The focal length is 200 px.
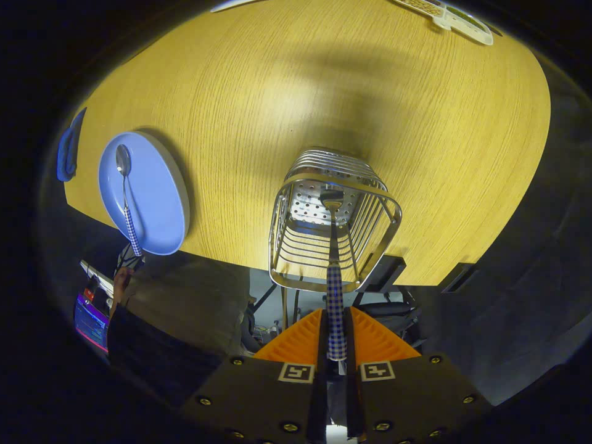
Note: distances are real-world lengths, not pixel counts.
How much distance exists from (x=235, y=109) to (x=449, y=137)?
0.767 feet

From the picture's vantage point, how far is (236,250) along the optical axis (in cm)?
29.8

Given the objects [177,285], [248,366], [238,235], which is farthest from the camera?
[177,285]

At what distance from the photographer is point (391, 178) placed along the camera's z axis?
0.663 ft

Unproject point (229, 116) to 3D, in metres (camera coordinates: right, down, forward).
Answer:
(-0.077, -0.126, 0.180)

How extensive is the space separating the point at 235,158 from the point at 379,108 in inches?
6.34

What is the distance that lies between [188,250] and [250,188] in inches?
7.34

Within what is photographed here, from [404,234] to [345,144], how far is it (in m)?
0.162

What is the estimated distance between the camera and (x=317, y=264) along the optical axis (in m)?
0.301

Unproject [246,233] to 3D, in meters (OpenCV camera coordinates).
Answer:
(-0.069, 0.017, 0.274)

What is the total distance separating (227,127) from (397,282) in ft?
1.239

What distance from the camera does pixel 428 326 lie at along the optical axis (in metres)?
0.674

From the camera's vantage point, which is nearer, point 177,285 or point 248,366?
point 248,366

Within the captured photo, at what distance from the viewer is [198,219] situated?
26.9 centimetres

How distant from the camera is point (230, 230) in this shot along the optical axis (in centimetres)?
27.6

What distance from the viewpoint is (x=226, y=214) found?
25.9cm

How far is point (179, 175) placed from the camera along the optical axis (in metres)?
0.205

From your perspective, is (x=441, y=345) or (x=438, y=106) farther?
(x=441, y=345)

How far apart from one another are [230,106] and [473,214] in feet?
1.167

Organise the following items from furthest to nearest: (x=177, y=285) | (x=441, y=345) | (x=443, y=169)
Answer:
(x=441, y=345) → (x=177, y=285) → (x=443, y=169)

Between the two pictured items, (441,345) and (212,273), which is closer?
(212,273)

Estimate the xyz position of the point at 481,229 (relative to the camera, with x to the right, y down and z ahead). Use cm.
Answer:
(29.6, 1.0, 22.4)

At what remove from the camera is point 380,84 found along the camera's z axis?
0.139 meters
